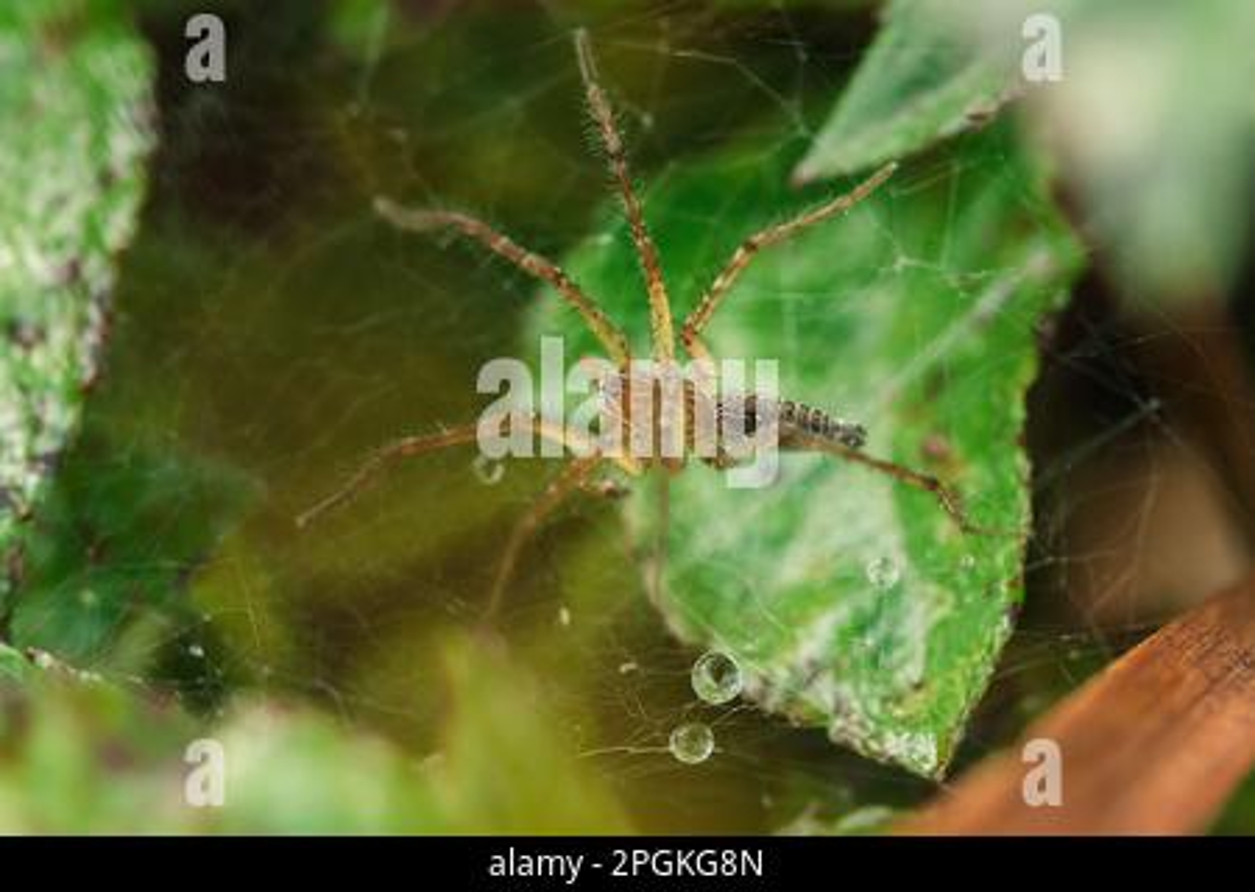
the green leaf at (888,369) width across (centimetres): 2
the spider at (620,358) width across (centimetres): 3
